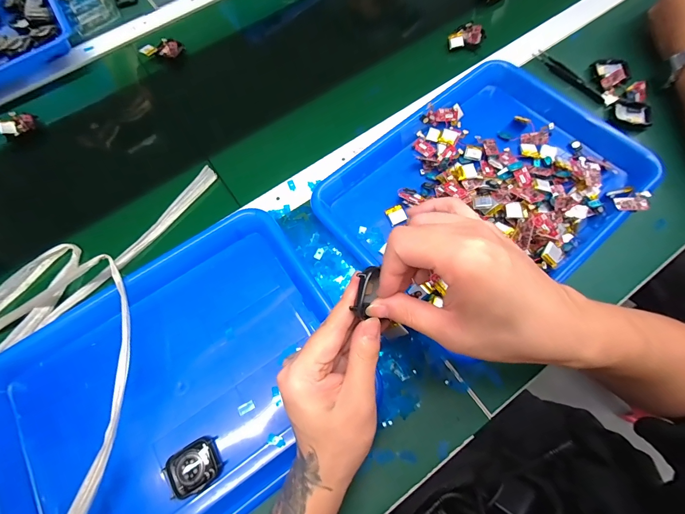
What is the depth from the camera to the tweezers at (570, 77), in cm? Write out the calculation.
Edges: (537, 54), (604, 101)
Actual span across the line of sight ≈ 11.6 cm
Span in the image = √((604 − 537)² + (101 − 54)²) = 82 px
Focal length ≈ 320 px
Distance = focal length × actual span ÷ span in the image = 320 × 11.6 ÷ 82 = 45.3 cm
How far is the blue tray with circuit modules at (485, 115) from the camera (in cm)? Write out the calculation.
Edges: (543, 83), (360, 265)
Actual span across the line of sight ≈ 29.6 cm
Span in the image = √((543 − 360)² + (265 − 83)²) = 258 px
Distance = focal length × actual span ÷ span in the image = 320 × 29.6 ÷ 258 = 36.7 cm
